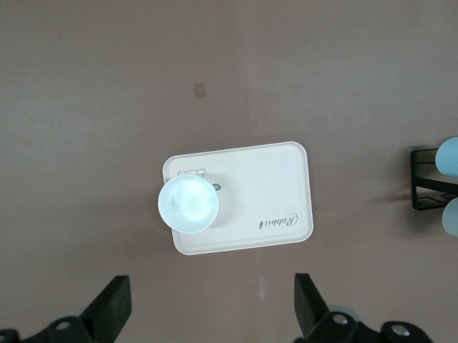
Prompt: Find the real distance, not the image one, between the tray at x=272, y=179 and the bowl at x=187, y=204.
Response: Approximately 19cm.

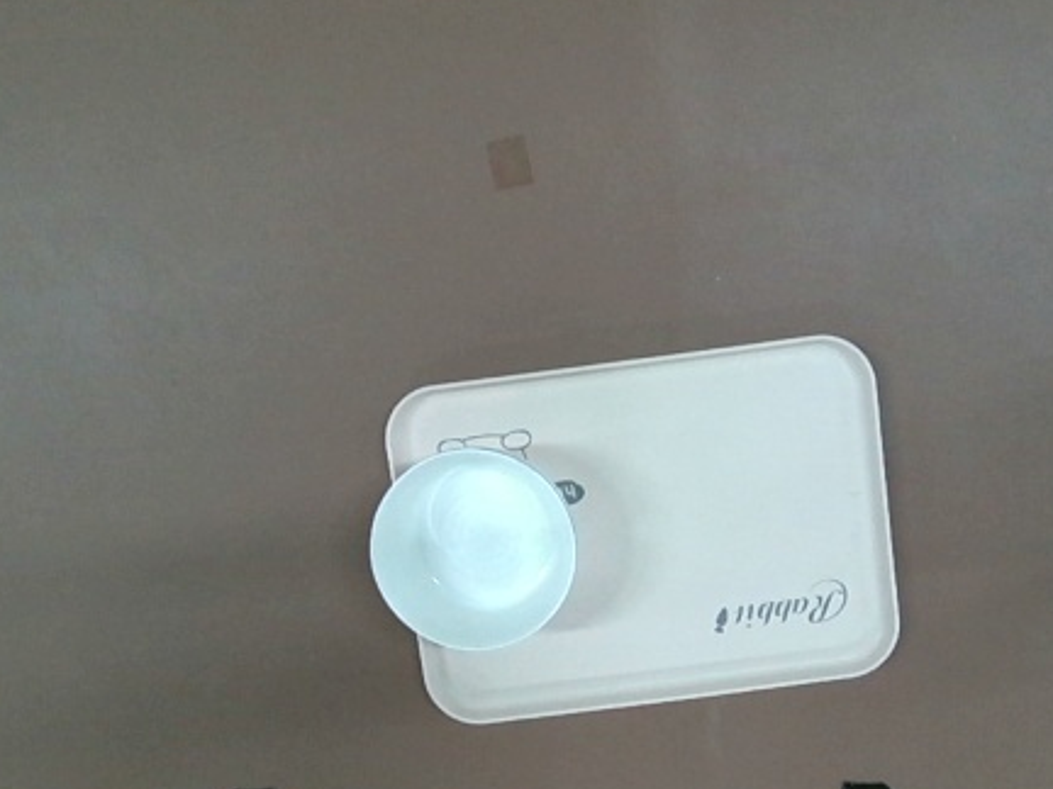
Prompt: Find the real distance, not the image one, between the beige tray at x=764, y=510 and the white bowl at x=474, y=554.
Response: Approximately 18cm.

